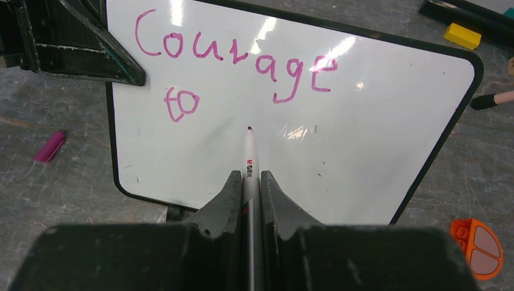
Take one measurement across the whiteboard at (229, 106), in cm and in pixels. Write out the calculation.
Physical size ≈ 29.6 cm
Edges: (111, 93), (448, 132)
Size in the image = sqrt((448 - 111)^2 + (132 - 93)^2) = 339 px
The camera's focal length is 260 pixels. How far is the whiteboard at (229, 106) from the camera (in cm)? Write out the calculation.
Distance from the camera = focal length * physical size / size in the image = 260 * 29.6 / 339 = 22.7 cm
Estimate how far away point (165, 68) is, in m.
0.22
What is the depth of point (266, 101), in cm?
22.4
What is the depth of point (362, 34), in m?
0.19
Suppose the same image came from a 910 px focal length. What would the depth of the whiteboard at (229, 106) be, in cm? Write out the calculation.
Distance from the camera = focal length * physical size / size in the image = 910 * 29.6 / 339 = 79.5 cm
